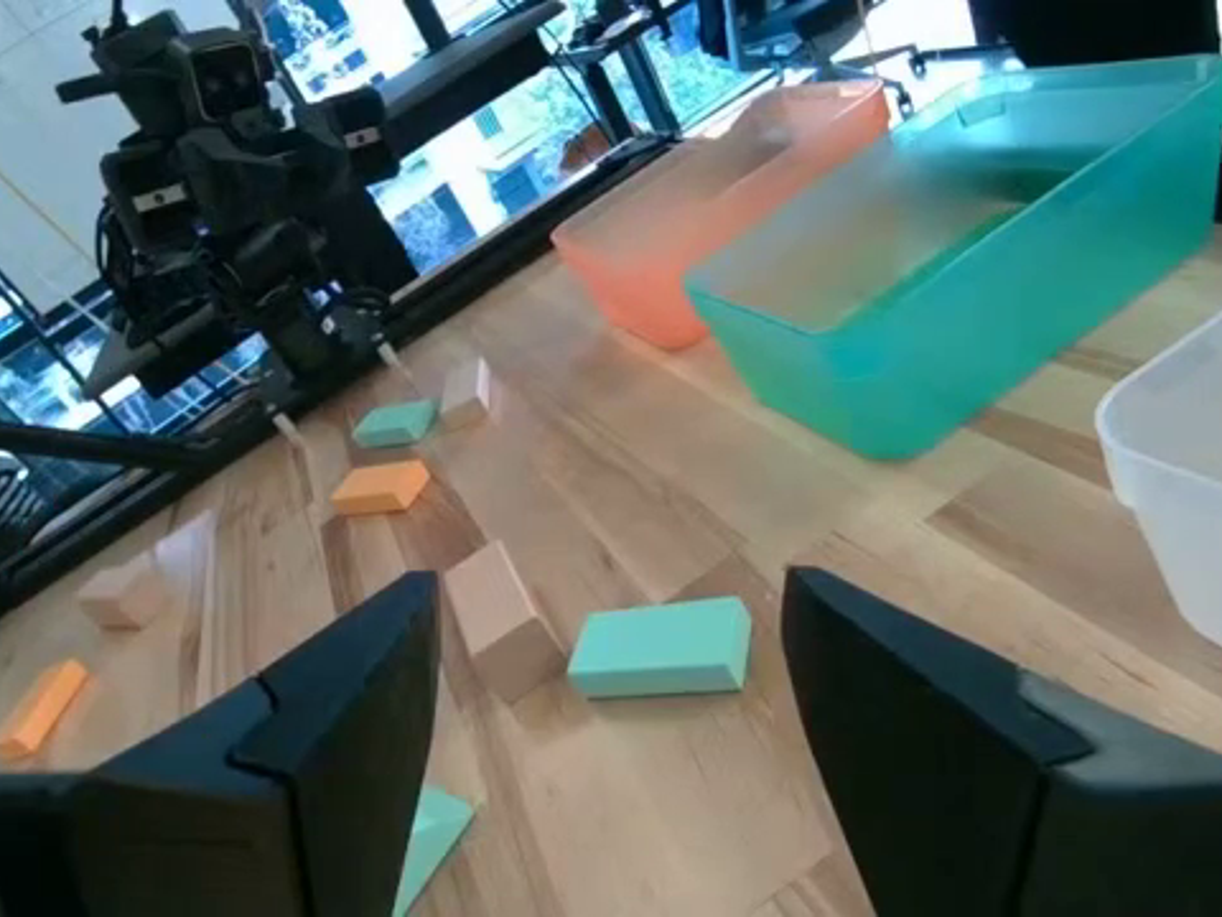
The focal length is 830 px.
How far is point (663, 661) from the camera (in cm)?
28.1
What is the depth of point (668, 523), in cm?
36.4
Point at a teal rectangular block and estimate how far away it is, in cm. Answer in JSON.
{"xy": [393, 424], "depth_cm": 58.0}
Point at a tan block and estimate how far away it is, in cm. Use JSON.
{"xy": [512, 645], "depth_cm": 31.2}
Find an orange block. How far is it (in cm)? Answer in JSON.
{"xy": [44, 704], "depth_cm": 50.4}
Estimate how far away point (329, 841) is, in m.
0.07
